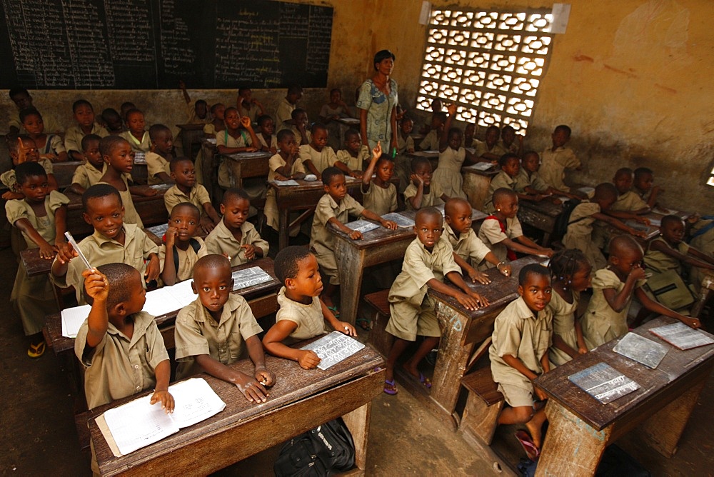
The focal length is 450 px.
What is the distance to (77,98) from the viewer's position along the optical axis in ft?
19.2

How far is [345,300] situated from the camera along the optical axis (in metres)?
3.43

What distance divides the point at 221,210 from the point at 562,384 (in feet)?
7.25

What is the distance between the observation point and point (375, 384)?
1.99 metres

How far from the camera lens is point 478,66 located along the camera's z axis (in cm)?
650

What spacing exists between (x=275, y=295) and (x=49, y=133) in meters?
4.45

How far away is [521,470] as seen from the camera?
7.92 feet

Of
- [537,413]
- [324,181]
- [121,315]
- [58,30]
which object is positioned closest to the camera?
[121,315]

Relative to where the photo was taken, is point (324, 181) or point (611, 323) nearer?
point (611, 323)

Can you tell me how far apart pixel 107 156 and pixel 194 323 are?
184cm

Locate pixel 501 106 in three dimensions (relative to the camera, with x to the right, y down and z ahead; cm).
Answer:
(204, -185, 634)

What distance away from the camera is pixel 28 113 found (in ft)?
14.1

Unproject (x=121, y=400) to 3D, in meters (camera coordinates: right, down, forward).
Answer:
(-0.87, 0.60, 1.66)

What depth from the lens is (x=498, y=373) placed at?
8.02ft

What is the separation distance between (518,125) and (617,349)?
460cm

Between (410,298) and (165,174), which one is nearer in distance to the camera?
(410,298)

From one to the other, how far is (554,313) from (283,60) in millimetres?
6306

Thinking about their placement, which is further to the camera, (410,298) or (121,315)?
(410,298)

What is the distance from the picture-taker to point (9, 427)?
2439mm

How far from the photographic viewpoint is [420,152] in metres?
6.02

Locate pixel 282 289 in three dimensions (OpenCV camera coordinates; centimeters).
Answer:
(-36, 25, 220)

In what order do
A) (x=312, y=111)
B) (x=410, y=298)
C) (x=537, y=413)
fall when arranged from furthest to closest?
1. (x=312, y=111)
2. (x=410, y=298)
3. (x=537, y=413)

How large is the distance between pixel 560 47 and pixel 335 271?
4313 mm
